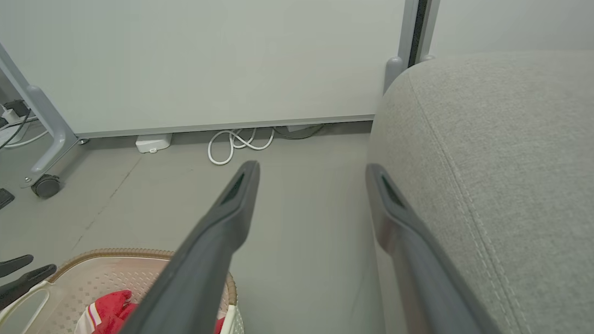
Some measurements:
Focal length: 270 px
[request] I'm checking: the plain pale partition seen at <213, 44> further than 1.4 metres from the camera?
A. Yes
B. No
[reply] B
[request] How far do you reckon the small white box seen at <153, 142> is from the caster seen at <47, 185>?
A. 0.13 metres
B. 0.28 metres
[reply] B
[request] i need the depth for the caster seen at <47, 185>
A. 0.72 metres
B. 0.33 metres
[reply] A
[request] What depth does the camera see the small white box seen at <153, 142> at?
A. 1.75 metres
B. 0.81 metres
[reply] B
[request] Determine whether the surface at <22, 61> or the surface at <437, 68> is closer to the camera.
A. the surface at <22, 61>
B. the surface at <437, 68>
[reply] B
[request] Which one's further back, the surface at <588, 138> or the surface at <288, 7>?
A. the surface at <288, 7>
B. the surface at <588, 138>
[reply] A
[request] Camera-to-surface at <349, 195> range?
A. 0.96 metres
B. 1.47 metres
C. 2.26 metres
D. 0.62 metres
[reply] D
